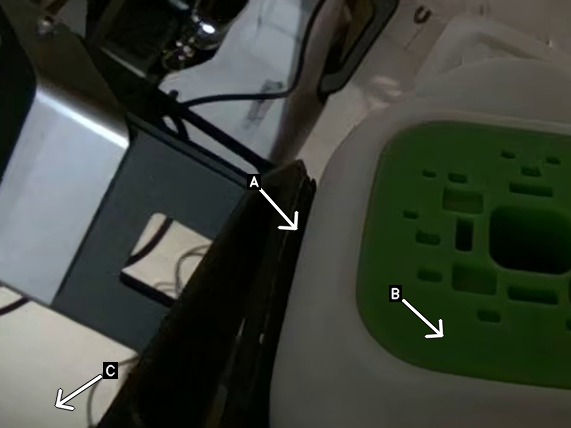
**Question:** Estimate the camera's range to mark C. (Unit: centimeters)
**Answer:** Roughly 189.1 centimetres from the viewpoint.

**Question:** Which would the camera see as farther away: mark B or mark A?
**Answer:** Mark A, by depth.

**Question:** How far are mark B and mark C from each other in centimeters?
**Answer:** roughly 193.1 centimetres

